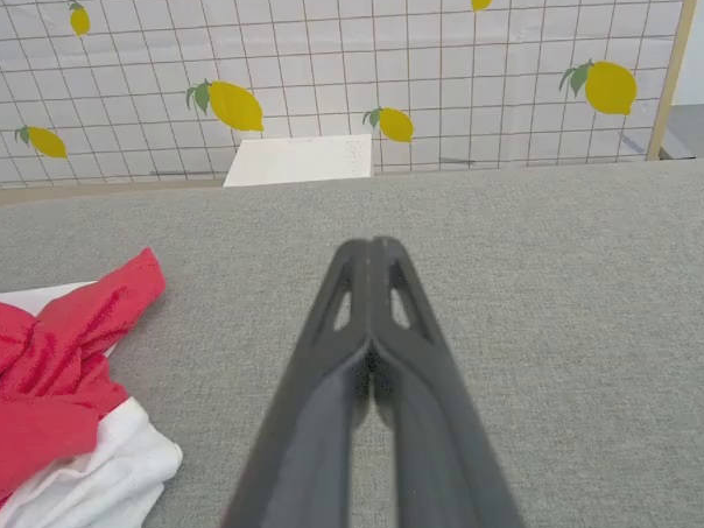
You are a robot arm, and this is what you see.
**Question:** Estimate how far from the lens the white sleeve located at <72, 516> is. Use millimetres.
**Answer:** Around 207 millimetres

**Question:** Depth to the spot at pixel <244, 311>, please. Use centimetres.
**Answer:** Around 31 centimetres

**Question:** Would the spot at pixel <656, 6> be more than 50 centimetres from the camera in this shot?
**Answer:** Yes

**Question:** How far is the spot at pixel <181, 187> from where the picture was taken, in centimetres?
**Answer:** Around 100 centimetres

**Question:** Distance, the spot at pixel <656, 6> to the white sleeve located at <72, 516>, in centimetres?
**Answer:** Around 91 centimetres

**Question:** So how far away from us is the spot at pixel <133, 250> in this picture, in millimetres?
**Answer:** Around 374 millimetres

